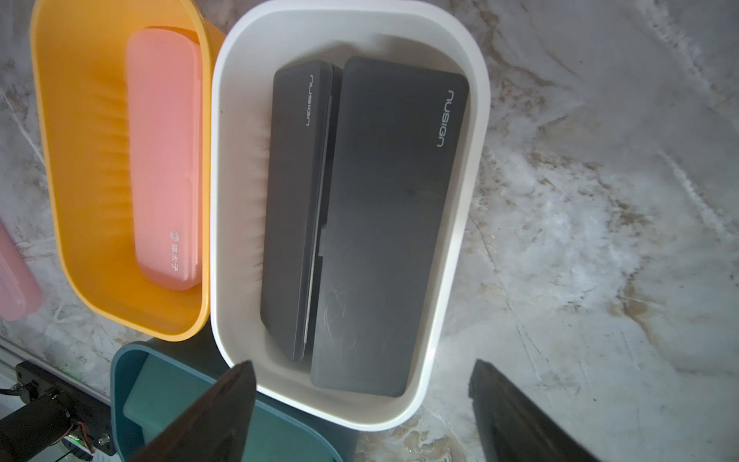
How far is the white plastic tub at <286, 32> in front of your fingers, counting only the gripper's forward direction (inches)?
5.1 in in the pointing direction.
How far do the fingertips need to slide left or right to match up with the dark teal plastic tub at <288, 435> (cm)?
6.3 cm to the left, approximately.
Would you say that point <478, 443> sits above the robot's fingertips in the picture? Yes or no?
No.
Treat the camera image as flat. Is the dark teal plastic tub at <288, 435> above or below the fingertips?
The dark teal plastic tub at <288, 435> appears below the fingertips in the camera image.
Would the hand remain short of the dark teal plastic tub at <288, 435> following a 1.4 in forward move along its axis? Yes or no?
yes
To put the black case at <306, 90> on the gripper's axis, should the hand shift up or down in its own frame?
It's up.
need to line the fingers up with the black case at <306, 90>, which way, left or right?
The answer is left.
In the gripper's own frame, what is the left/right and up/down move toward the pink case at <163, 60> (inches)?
Shift 6.7 in to the left and 4.3 in up.
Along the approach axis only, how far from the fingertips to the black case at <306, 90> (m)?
0.115 m more.
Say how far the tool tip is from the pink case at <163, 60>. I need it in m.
Around 0.275 m, I'd say.
